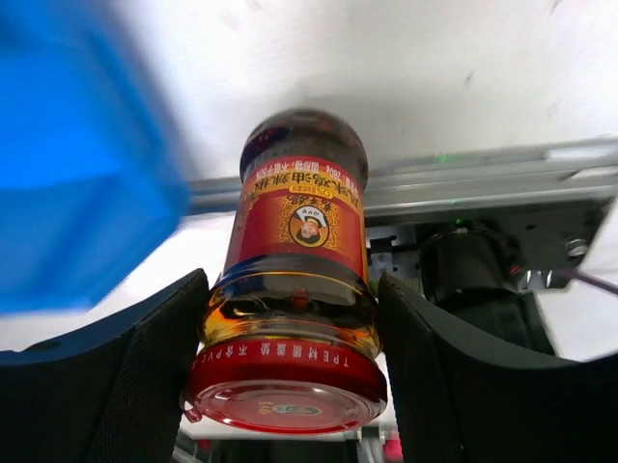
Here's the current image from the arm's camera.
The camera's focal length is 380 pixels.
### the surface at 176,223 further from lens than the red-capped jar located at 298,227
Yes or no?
yes

